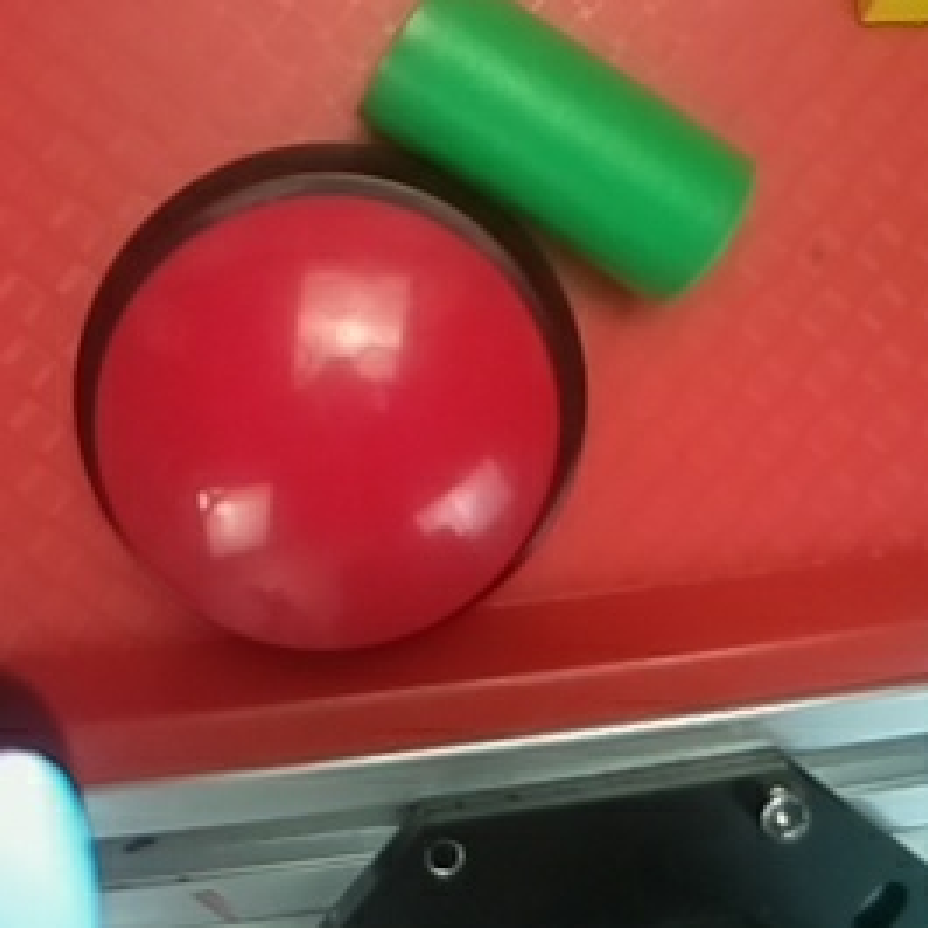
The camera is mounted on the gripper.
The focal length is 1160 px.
If a tool sweeps the green cylinder at (485, 89) rightward in the camera image, does the green cylinder at (485, 89) get closer to the red button at (334, 393)?
[a] yes
[b] no
Answer:
b
If a banner gradually covered the image from the top down, which of the red button at (334, 393) or the green cylinder at (485, 89) would be hidden first?
[a] the red button
[b] the green cylinder
Answer:
b
